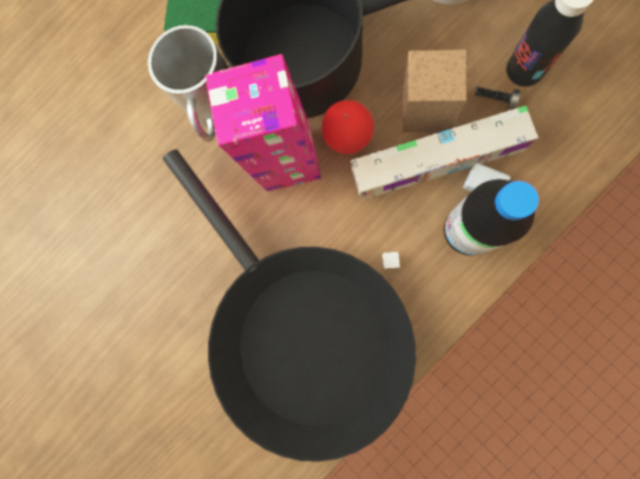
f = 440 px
[INFO] the bottle near (491,216) camera distance: 0.388 m
[INFO] the box near (444,152) camera distance: 0.506 m
[INFO] the mug near (185,70) camera distance: 0.567 m
[INFO] the pan near (305,343) camera distance: 0.543 m
[INFO] pixel (105,299) camera distance: 0.585 m
